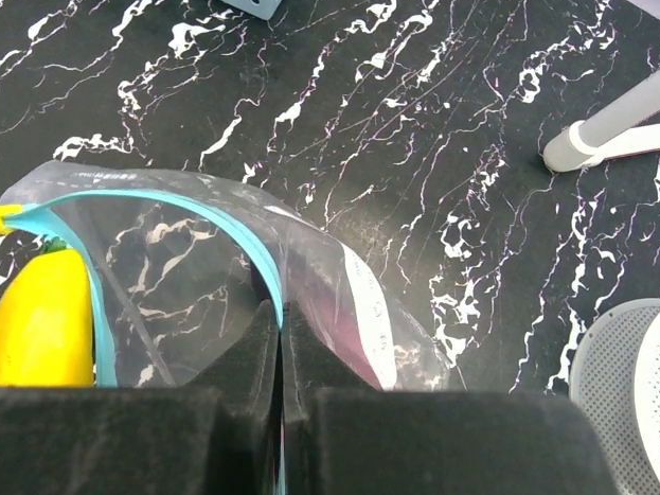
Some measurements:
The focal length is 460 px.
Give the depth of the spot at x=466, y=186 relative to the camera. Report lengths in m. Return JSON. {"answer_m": 0.440}
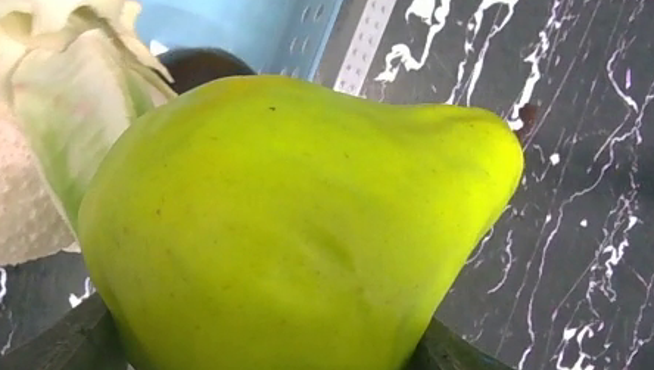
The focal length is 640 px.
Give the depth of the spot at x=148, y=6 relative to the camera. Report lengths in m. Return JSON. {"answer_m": 0.296}
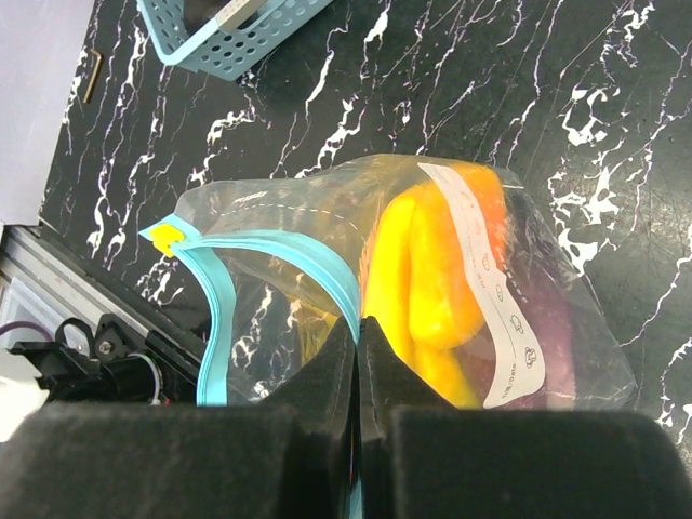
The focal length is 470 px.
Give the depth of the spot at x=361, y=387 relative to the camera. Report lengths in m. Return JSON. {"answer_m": 0.091}
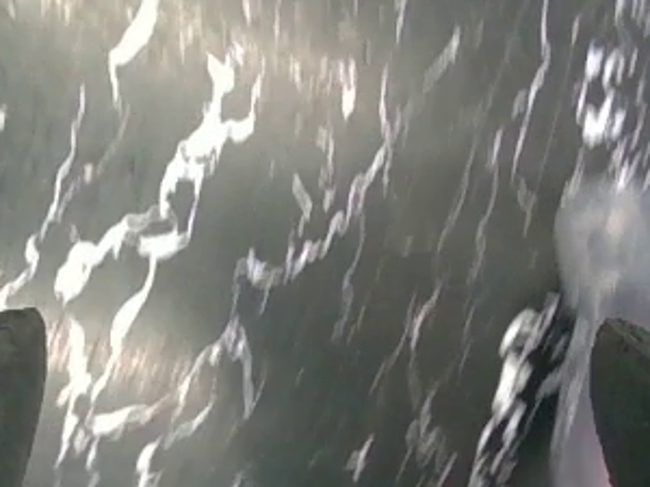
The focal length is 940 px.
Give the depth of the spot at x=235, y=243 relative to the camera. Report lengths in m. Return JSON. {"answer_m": 0.386}
